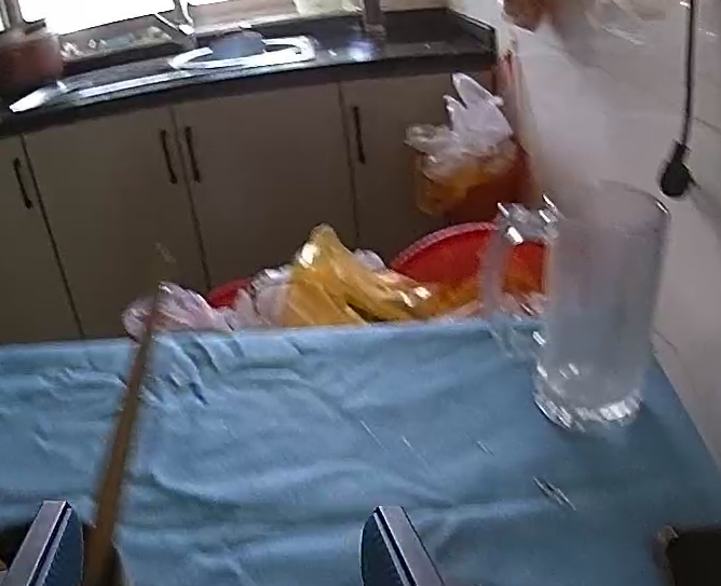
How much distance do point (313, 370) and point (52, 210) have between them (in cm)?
120.4

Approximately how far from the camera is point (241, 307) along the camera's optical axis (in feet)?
3.022

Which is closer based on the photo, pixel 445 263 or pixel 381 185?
pixel 445 263

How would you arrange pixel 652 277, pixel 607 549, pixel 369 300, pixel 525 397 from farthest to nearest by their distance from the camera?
pixel 369 300
pixel 525 397
pixel 652 277
pixel 607 549

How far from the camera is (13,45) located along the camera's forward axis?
1.568 metres

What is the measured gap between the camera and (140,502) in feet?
1.297

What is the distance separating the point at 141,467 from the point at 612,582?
0.313 m

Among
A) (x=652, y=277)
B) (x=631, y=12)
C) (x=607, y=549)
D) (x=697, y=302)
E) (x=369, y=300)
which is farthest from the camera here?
(x=369, y=300)

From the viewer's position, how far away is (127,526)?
0.377 metres

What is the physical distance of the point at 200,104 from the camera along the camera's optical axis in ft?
4.491

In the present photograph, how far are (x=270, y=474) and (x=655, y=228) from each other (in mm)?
291

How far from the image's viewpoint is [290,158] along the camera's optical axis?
56.68 inches

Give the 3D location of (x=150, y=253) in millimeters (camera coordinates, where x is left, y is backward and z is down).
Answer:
(501, -1536, -100)

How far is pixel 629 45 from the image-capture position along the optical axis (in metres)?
0.705

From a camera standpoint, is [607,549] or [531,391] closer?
[607,549]

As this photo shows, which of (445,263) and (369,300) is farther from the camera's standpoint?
(445,263)

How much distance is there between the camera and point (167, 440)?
44.9 cm

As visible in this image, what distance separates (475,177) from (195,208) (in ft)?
2.132

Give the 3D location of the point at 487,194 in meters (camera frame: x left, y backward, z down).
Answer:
(-0.249, -1.262, -0.189)

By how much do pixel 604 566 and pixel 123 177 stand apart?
1359mm

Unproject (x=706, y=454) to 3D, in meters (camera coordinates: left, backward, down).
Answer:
(-0.246, -0.408, 0.104)

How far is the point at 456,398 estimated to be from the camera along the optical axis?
1.574ft

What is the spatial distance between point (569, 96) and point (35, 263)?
1299mm
